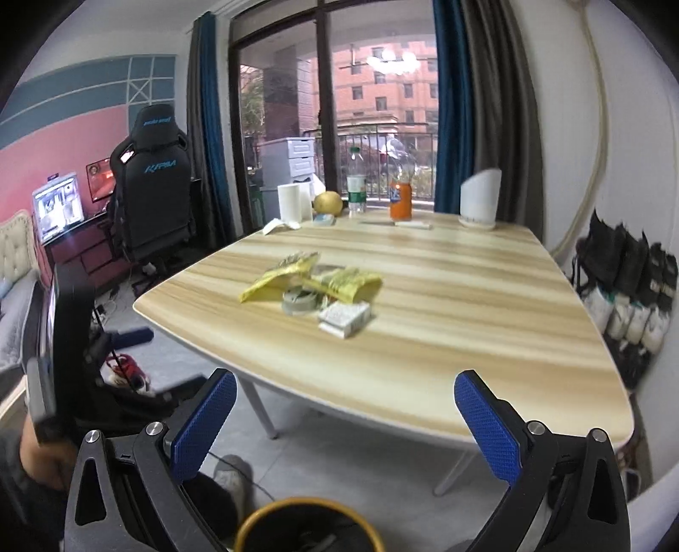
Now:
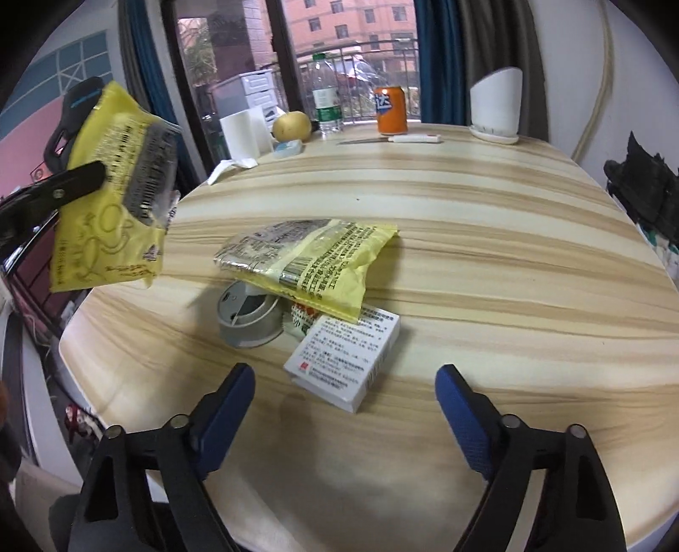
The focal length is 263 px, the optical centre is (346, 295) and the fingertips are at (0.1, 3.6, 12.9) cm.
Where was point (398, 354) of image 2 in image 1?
[369, 322]
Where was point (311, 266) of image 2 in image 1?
[335, 279]
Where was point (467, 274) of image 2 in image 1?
[415, 299]
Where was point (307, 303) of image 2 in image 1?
[331, 293]
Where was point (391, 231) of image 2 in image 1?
[378, 277]
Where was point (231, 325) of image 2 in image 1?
[292, 302]
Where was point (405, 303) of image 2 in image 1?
[377, 306]
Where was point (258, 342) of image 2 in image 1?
[302, 312]
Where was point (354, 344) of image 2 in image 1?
[348, 311]
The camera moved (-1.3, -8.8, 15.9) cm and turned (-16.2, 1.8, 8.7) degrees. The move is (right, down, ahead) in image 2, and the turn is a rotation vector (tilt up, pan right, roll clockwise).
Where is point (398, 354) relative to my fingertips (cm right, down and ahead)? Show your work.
In image 1: (369, 322)
Lens distortion: small
Without the rotation = (369, 322) rotated by (16.2, -1.8, -8.7) degrees = (359, 244)
Parallax in y = 244 - 354 = -110 px
Pixels from centre = 244 - 295 = -51 px
Depth = (focal length * move down - pixels from centre * move ahead) / parallax = (263 * (-8.8) - (-51) * 15.9) / (-110) = (-2314.4 - (-810.9)) / (-110) = -1503.5 / (-110) = 13.7 cm
Right of the camera = (x - centre x) * depth / focal length = (398 - 346) * 13.7 / 263 = 2.7 cm
Down from the camera = (y - centre y) * depth / focal length = (354 - 295) * 13.7 / 263 = 3.1 cm
Offset = (right, down, depth) - fingertips = (2.7, 3.1, 13.7) - (0.1, 3.6, 12.9) = (2.6, -0.5, 0.8) cm
Between the fingers? maybe
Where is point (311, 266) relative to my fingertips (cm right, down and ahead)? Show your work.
In image 1: (335, 279)
Lens distortion: small
Without the rotation = (335, 279) rotated by (16.2, -1.8, -8.7) degrees = (317, 204)
Parallax in y = 204 - 266 = -62 px
Pixels from centre = 204 - 295 = -91 px
Depth = (focal length * move down - pixels from centre * move ahead) / parallax = (263 * (-8.8) - (-91) * 15.9) / (-62) = (-2314.4 - (-1446.9)) / (-62) = -867.5 / (-62) = 14.0 cm
Right of the camera = (x - centre x) * depth / focal length = (311 - 346) * 14.0 / 263 = -1.9 cm
Down from the camera = (y - centre y) * depth / focal length = (266 - 295) * 14.0 / 263 = -1.5 cm
Offset = (right, down, depth) - fingertips = (-1.9, -1.5, 14.0) - (0.1, 3.6, 12.9) = (-2.0, -5.1, 1.1) cm
Between the fingers? no
